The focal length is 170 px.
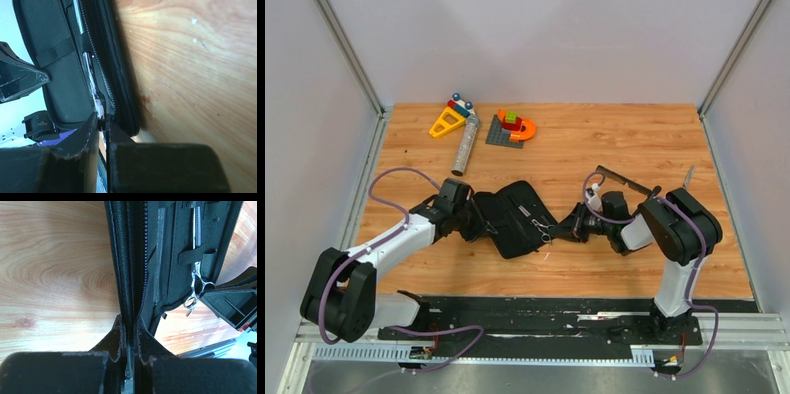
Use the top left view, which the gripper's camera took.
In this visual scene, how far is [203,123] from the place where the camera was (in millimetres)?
74

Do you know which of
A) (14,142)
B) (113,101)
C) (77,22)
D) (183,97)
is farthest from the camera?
(14,142)

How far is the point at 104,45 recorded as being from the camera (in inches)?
4.81

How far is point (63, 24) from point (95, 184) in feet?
0.694

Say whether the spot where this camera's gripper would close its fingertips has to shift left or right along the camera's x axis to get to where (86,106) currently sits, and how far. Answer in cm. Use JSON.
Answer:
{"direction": "left", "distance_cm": 3.8}

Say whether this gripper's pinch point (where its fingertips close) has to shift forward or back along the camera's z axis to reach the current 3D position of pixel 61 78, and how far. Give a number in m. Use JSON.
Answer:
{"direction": "forward", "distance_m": 0.097}

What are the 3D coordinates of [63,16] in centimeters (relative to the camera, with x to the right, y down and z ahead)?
(-8.7, -10.8, 22.3)

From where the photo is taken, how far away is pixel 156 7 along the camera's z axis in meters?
0.081

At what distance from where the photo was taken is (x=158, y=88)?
0.097m

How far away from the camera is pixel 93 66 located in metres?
0.149

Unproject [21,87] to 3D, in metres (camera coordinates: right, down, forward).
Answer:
(-0.169, -0.015, 0.256)

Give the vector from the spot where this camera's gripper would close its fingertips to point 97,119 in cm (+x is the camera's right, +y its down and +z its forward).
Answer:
(-0.1, 0.0, -2.2)

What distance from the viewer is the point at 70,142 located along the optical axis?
0.081 metres

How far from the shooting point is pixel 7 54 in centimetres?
26.2

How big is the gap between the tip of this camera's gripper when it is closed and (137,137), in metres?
0.034

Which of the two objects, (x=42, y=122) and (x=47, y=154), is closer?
(x=47, y=154)

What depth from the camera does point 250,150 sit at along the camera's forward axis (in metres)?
0.059

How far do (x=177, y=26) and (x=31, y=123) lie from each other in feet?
1.653

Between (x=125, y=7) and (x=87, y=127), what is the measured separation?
0.255 feet

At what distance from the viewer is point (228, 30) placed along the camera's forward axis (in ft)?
0.180

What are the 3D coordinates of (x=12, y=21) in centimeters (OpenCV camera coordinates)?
(-41.6, -27.2, 57.5)

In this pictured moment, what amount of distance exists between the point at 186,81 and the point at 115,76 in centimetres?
5.7

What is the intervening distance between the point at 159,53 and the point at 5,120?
0.850 metres

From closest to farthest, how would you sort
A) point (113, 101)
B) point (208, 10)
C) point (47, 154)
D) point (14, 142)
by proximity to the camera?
1. point (47, 154)
2. point (208, 10)
3. point (113, 101)
4. point (14, 142)

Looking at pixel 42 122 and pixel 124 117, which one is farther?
pixel 42 122

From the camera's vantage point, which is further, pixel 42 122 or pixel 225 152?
pixel 42 122

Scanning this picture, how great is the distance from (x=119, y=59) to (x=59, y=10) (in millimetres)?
166
